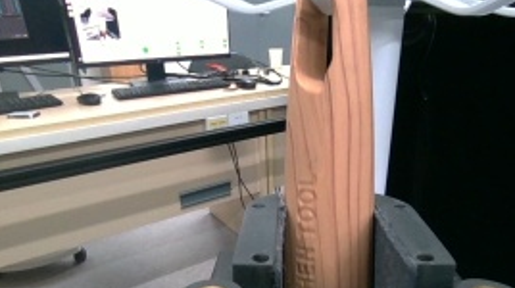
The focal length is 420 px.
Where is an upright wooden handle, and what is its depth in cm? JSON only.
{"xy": [329, 168], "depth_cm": 8.7}
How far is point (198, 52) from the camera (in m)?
1.86
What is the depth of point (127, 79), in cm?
189.7
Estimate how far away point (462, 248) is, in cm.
140.6
